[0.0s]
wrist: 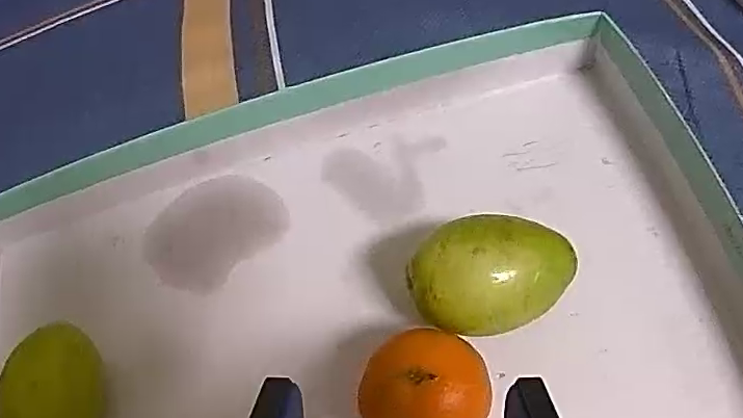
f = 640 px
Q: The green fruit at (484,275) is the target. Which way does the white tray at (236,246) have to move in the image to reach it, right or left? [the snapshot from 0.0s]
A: right
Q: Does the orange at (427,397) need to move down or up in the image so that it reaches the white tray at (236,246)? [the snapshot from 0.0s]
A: up
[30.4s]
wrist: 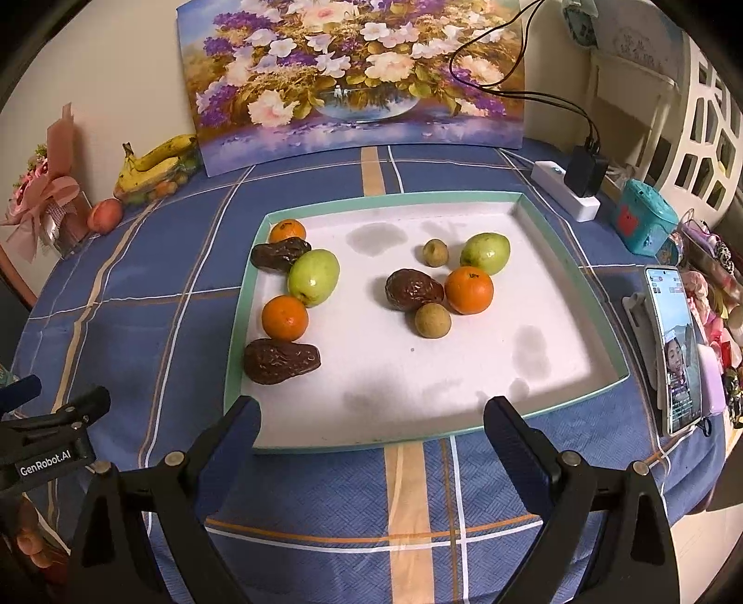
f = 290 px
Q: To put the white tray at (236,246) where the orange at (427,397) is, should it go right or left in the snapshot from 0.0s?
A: right
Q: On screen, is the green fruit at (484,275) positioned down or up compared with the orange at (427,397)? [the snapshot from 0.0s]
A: up
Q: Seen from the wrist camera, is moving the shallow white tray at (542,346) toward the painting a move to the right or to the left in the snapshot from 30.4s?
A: left
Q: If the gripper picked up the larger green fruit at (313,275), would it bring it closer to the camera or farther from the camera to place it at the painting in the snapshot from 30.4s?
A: farther
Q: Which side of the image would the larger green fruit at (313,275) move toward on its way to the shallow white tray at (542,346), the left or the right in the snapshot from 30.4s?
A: right
